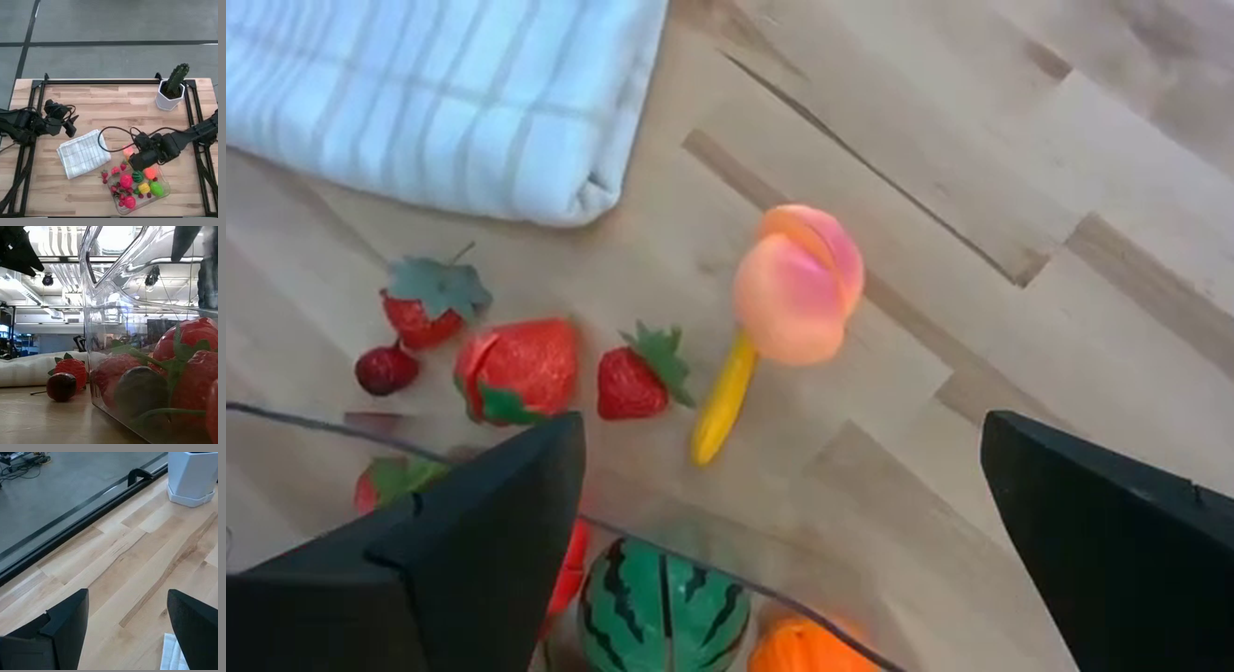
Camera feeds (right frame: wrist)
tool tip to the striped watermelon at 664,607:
12.3 cm
